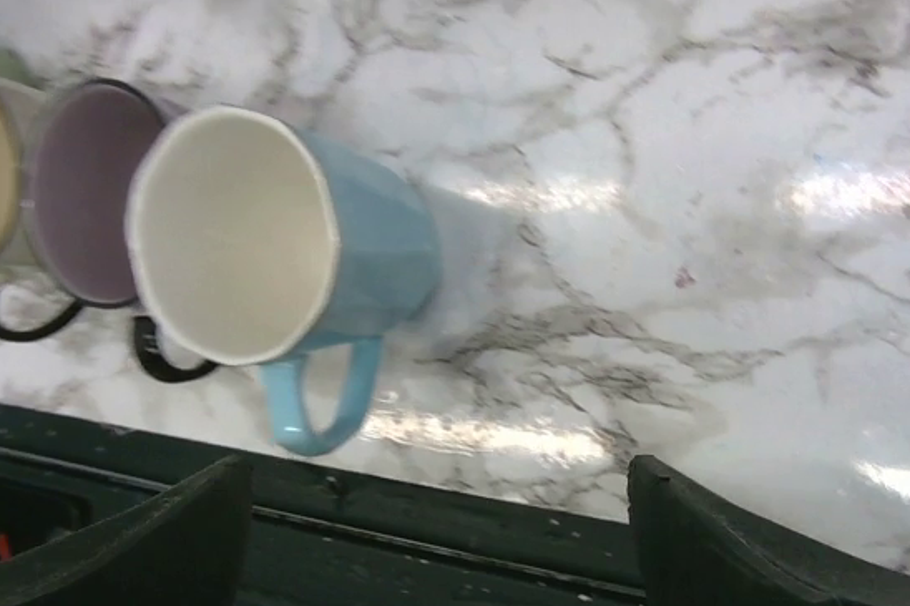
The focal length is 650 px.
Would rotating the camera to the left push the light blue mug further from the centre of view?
no

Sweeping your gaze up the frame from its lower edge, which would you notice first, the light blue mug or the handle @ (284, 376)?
the handle

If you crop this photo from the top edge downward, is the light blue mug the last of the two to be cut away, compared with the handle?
no

